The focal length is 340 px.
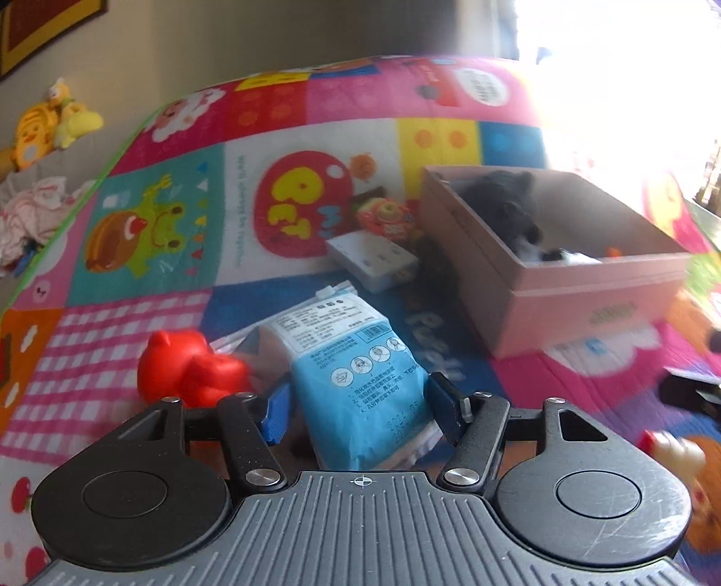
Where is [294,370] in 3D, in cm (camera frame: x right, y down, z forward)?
(-2.6, 2.8, 12.6)

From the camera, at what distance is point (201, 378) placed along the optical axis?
148 millimetres

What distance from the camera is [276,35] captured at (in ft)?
2.880

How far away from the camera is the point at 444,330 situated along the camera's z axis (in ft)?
0.753

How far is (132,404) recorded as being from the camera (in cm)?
18.0

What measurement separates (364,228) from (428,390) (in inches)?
8.87

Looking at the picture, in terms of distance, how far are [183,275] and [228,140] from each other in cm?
17.1

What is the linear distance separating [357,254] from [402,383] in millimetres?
175

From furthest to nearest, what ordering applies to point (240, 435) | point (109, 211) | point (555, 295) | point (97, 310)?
point (109, 211)
point (97, 310)
point (555, 295)
point (240, 435)

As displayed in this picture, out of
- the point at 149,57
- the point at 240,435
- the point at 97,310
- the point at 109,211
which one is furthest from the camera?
the point at 149,57

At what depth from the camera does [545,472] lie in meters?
0.057

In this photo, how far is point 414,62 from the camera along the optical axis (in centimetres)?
40.4

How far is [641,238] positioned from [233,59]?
1.238 m

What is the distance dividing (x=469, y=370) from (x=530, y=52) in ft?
2.399

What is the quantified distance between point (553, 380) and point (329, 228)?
0.257 metres

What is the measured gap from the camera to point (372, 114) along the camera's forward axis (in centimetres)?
34.6

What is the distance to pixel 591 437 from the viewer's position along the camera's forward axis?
7.1cm

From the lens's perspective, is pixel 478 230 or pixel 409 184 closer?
pixel 478 230

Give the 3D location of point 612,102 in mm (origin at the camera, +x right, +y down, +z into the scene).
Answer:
(448, -348, 397)

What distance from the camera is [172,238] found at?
1.084 ft

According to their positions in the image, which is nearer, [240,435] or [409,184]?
[240,435]

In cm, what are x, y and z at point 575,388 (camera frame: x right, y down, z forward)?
(13.5, 5.7, 17.6)

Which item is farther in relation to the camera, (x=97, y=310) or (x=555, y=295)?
(x=97, y=310)
